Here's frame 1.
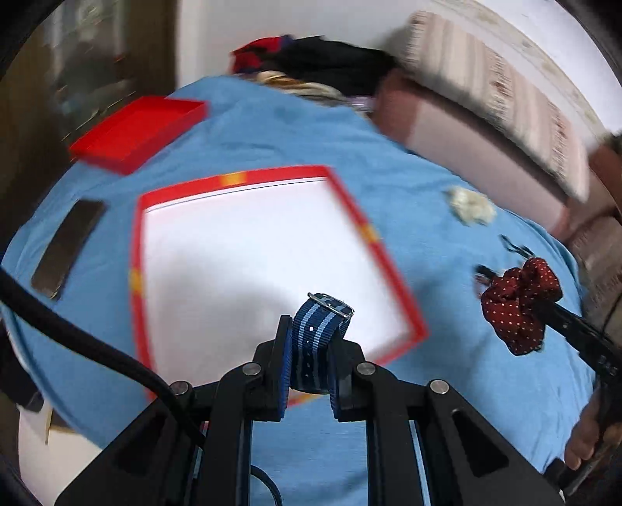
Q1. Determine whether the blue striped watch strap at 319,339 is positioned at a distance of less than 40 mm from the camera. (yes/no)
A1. no

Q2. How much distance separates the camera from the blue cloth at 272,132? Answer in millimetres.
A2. about 403 mm

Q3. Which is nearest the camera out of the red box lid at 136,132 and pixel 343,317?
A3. pixel 343,317

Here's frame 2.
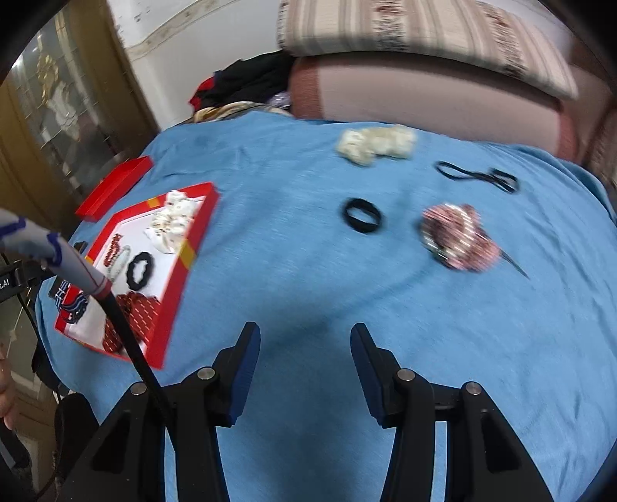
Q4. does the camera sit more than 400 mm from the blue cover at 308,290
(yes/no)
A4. no

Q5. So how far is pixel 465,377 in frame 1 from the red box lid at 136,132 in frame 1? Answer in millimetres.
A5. about 702 mm

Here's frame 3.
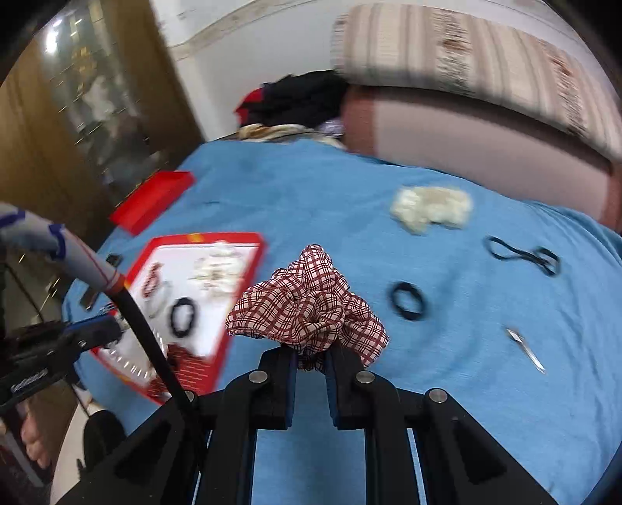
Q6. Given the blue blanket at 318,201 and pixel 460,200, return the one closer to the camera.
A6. pixel 460,200

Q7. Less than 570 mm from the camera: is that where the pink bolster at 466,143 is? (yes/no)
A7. yes

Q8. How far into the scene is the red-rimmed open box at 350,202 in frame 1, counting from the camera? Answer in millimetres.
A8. about 304 mm

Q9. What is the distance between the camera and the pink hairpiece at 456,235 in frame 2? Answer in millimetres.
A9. about 188 mm

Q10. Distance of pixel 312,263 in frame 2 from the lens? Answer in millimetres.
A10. about 236 mm

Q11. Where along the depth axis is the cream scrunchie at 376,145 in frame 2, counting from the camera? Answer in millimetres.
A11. about 310 mm

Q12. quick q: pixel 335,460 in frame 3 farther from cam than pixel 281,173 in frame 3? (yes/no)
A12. no

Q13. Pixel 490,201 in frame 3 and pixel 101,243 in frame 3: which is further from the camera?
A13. pixel 101,243 in frame 3

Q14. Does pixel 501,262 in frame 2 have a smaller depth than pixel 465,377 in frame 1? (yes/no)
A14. yes

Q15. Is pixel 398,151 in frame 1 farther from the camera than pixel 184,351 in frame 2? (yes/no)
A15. yes

